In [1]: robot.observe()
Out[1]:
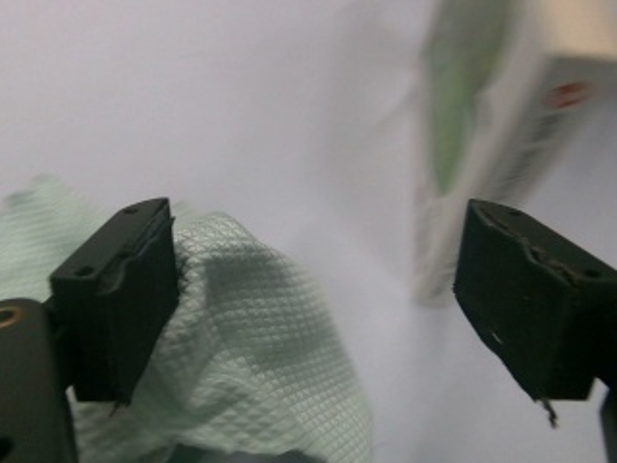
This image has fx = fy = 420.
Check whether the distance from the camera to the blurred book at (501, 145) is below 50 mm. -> no
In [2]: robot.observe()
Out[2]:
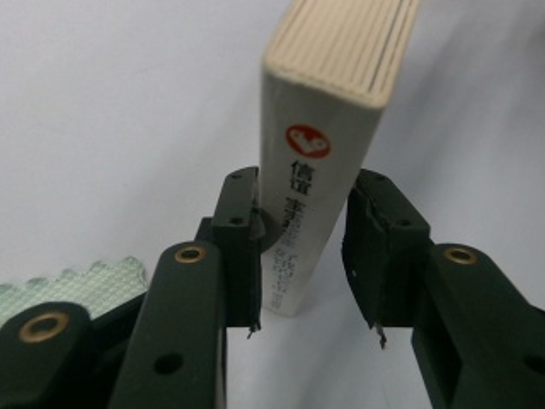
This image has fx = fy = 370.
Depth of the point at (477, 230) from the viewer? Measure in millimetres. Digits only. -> 170
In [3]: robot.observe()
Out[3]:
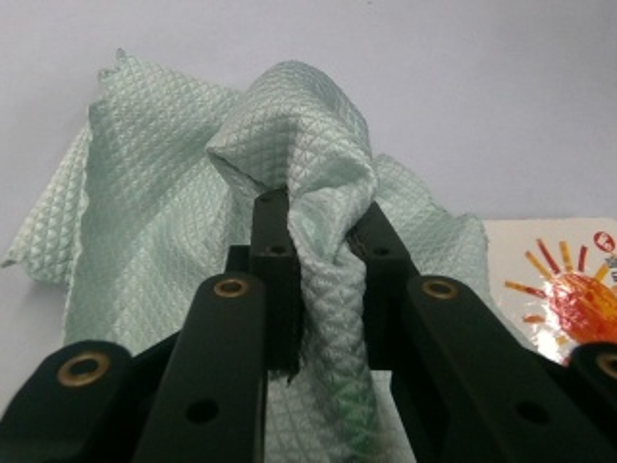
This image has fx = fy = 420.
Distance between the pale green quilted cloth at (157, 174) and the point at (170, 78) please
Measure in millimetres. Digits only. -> 26
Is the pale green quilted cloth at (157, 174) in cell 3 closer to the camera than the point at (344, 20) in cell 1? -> yes
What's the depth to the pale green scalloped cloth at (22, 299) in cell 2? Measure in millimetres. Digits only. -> 165
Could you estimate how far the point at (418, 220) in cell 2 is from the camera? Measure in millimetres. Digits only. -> 79
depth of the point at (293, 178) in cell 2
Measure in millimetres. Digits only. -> 73
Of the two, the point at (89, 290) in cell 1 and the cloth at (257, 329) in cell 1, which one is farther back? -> cloth at (257, 329) in cell 1
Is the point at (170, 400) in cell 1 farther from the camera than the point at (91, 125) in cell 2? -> no
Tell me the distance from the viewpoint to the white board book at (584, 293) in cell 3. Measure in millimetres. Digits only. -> 126
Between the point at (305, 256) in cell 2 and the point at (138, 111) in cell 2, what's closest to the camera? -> point at (305, 256) in cell 2
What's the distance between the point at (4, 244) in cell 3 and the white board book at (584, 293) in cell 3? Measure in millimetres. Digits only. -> 171
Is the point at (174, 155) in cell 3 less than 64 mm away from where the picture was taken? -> no
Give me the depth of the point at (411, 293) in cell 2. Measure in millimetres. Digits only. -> 79
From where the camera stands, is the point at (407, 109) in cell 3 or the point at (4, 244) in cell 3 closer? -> point at (4, 244) in cell 3
